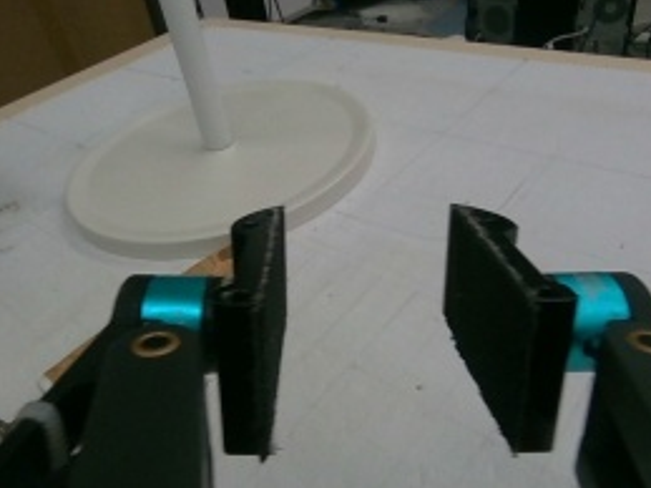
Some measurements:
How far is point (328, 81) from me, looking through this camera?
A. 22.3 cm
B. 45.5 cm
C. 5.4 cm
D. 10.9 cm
B
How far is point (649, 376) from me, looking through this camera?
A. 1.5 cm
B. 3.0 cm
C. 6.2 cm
C
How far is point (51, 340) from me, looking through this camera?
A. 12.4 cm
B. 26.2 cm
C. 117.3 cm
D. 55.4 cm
B
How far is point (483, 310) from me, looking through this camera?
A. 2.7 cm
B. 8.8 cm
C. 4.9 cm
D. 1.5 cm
B
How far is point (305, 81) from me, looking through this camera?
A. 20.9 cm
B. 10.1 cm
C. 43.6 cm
C
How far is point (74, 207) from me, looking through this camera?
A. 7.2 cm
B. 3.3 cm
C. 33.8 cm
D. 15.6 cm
C
